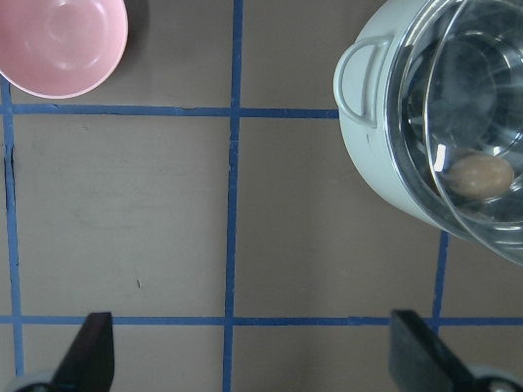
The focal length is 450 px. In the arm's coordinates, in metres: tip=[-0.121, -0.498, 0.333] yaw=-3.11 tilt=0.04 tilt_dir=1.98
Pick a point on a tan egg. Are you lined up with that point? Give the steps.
Tan egg: pixel (480, 176)
Going straight down, the gripper lands at: (220, 168)
Error right in the picture ≈ 0.242 m
Error up in the picture ≈ 0.001 m
Picture right, in the arm's axes = (cos(yaw), sin(yaw)) = (cos(-3.11), sin(-3.11)) = (-1.000, -0.032)
Picture up, in the arm's axes = (-sin(yaw), cos(yaw)) = (0.032, -1.000)
Move = error right · picture right + error up · picture up = 0.242 · (-1.000, -0.032) + 0.001 · (0.032, -1.000) = (-0.242, -0.009) m
Target = tip + move = (-0.121, -0.498) + (-0.242, -0.009) = (-0.363, -0.507) m
Distance to move = √((-0.242)² + (-0.009)²) = 0.242 m
Lined up (within 0.02 m)? 0.242 ≥ 0.02, so no
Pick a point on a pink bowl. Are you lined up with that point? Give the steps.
Pink bowl: pixel (52, 20)
Going straight down, the gripper lands at: (220, 168)
Error right in the picture ≈ -0.169 m
Error up in the picture ≈ 0.154 m
Picture right, in the arm's axes = (cos(yaw), sin(yaw)) = (cos(-3.11), sin(-3.11)) = (-1.000, -0.032)
Picture up, in the arm's axes = (-sin(yaw), cos(yaw)) = (0.032, -1.000)
Move = error right · picture right + error up · picture up = -0.169 · (-1.000, -0.032) + 0.154 · (0.032, -1.000) = (0.174, -0.149) m
Target = tip + move = (-0.121, -0.498) + (0.174, -0.149) = (0.053, -0.647) m
Distance to move = √(0.174² + (-0.149)²) = 0.229 m
Lined up (within 0.02 m)? 0.229 ≥ 0.02, so no
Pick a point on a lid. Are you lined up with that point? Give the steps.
Lid: pixel (474, 91)
Going straight down, the gripper lands at: (220, 168)
Error right in the picture ≈ 0.253 m
Error up in the picture ≈ 0.081 m
Picture right, in the arm's axes = (cos(yaw), sin(yaw)) = (cos(-3.11), sin(-3.11)) = (-1.000, -0.032)
Picture up, in the arm's axes = (-sin(yaw), cos(yaw)) = (0.032, -1.000)
Move = error right · picture right + error up · picture up = 0.253 · (-1.000, -0.032) + 0.081 · (0.032, -1.000) = (-0.250, -0.089) m
Target = tip + move = (-0.121, -0.498) + (-0.250, -0.089) = (-0.371, -0.587) m
Distance to move = √((-0.250)² + (-0.089)²) = 0.265 m
Lined up (within 0.02 m)? 0.265 ≥ 0.02, so no
